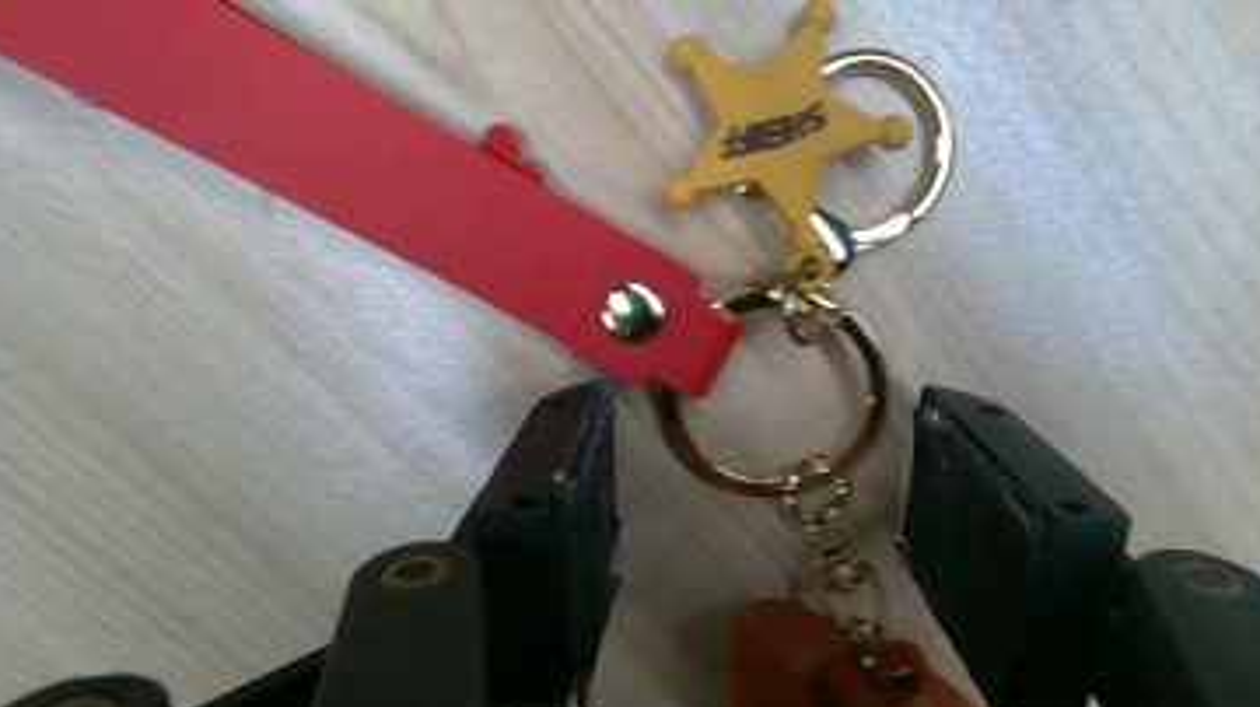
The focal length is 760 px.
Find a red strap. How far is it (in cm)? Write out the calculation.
Location: (176, 61)
Edge pixels: (326, 214), (386, 99)
Size in pixels = √((386 − 326)² + (214 − 99)²) = 130 px
Actual size ≈ 1.6 cm
Depth = focal length × actual size ÷ size in pixels = 760 × 1.6 ÷ 130 = 9.4 cm
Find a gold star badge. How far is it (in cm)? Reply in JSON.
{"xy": [789, 127], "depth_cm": 9.3}
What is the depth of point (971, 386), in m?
0.108
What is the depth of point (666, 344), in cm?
9.9
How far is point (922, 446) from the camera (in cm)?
9.6
